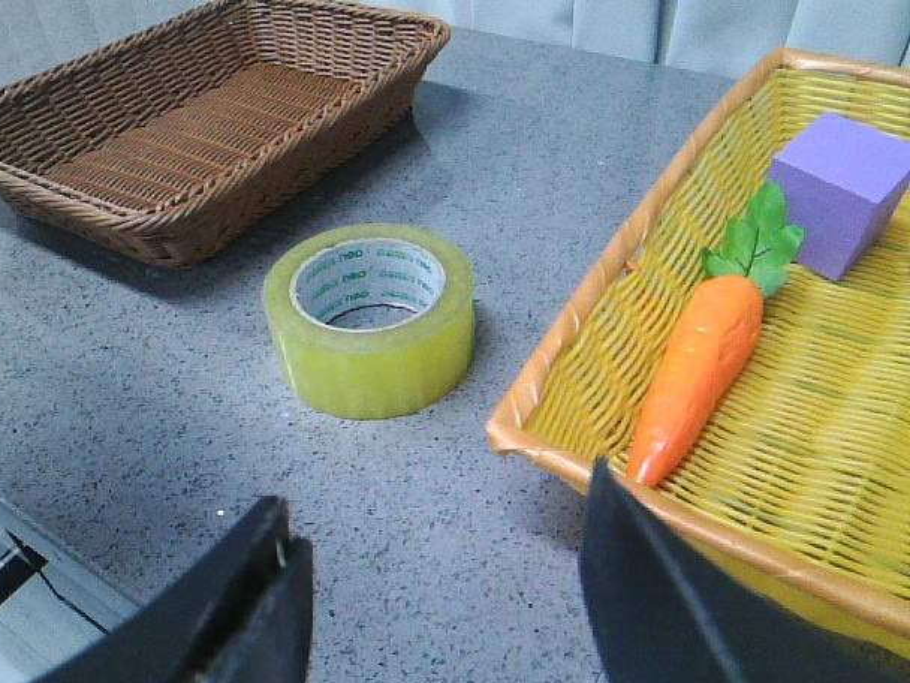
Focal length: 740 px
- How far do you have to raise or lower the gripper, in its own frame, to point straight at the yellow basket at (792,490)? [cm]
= down 10.6
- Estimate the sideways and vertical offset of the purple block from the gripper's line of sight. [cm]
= right 21.7, up 1.6
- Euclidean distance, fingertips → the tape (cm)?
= 24.3
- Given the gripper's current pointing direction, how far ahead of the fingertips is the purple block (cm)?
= 30.9
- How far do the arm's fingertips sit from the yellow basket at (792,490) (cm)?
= 26.8
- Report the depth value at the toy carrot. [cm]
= 35.4
